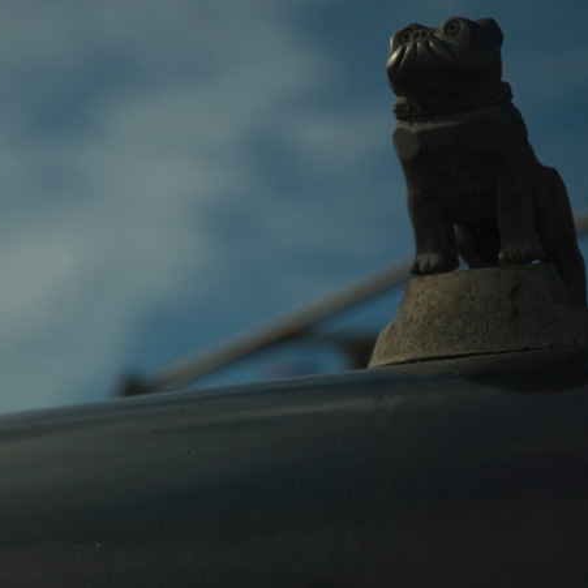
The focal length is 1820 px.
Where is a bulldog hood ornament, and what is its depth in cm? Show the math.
Pixel: (480, 210)
Edges: (436, 28), (514, 348)
Apparent size = √((514 − 436)² + (348 − 28)²) = 329 px
Physical size ≈ 11.0 cm
Depth = focal length × physical size / apparent size = 1820 × 11.0 / 329 = 60.9 cm
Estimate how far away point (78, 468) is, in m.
0.50
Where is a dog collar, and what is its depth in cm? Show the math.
Pixel: (453, 102)
Edges: (394, 111), (510, 91)
Apparent size = √((510 − 394)² + (111 − 91)²) = 118 px
Physical size ≈ 3.9 cm
Depth = focal length × physical size / apparent size = 1820 × 3.9 / 118 = 60.2 cm
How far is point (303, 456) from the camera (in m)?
0.48
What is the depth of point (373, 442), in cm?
47.6
